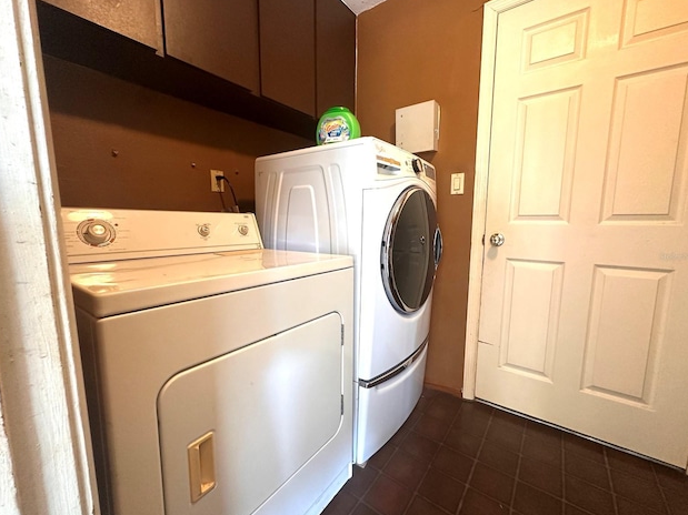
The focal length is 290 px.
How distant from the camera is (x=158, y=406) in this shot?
1.76ft

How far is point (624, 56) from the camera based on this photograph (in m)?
1.16

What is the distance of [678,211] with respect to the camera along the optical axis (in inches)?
43.6

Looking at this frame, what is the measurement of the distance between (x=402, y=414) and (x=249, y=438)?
91cm

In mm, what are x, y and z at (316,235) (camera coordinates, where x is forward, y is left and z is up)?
(1192, 115, 91)

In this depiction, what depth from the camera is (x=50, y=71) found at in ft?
3.35

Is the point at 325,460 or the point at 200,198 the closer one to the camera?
the point at 325,460

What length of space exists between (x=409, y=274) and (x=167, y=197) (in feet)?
3.88

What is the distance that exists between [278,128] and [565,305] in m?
1.84

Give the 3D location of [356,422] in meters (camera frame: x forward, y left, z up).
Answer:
(1.14, -0.05, -0.65)

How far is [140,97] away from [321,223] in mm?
960

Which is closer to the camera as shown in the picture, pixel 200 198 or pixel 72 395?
pixel 72 395

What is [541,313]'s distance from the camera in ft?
4.69

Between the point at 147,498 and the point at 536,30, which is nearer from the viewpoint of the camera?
the point at 147,498

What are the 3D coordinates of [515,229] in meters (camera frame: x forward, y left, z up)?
(1.46, -0.88, 0.15)

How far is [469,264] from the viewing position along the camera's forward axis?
5.29 feet

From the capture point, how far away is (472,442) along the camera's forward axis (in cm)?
134

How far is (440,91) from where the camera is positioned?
64.3 inches

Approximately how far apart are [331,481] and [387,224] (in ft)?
3.13

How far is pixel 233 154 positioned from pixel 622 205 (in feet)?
6.08

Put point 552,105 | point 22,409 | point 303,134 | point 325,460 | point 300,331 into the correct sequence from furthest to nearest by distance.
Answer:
point 303,134, point 552,105, point 325,460, point 300,331, point 22,409

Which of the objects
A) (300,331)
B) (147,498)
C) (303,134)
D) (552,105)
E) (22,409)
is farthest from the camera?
(303,134)

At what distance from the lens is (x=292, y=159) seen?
123 cm
